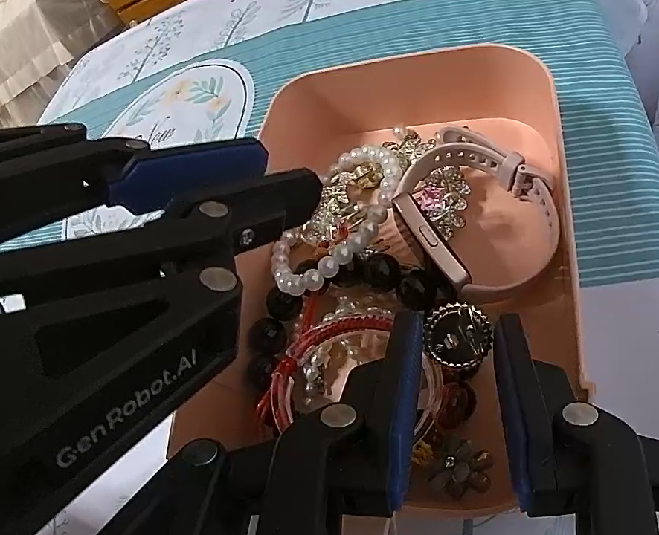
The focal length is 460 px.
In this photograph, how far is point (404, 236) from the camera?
0.178 m

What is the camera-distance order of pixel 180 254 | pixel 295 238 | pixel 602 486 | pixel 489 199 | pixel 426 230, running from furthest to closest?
pixel 295 238 > pixel 489 199 > pixel 426 230 > pixel 180 254 > pixel 602 486

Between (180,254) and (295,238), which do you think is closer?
(180,254)

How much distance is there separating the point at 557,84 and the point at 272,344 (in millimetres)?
189

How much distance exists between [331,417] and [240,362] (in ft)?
0.361

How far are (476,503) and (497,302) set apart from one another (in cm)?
7.5

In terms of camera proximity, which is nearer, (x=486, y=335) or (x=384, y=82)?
(x=486, y=335)

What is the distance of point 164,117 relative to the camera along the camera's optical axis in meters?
0.350

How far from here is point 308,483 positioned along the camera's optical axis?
0.214 ft

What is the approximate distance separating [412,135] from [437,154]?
0.050 metres

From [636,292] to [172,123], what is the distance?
1.098ft

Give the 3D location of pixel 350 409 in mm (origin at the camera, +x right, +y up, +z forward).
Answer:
(3, -26, 83)

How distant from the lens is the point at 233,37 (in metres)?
0.372

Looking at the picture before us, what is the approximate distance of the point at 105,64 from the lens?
1.669 ft

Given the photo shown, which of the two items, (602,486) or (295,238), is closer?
(602,486)

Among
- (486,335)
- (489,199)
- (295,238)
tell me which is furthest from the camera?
(295,238)

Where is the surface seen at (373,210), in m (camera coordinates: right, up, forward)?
(0.017, 0.022, 0.178)

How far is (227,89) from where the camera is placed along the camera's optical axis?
326 mm

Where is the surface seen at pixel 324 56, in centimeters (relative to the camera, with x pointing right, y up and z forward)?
(-0.9, 14.5, 29.5)

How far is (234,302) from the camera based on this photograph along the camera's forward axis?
0.278ft

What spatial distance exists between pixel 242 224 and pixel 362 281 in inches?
2.96

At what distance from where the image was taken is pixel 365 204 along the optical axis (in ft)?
0.667

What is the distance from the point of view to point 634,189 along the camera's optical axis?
0.523ft
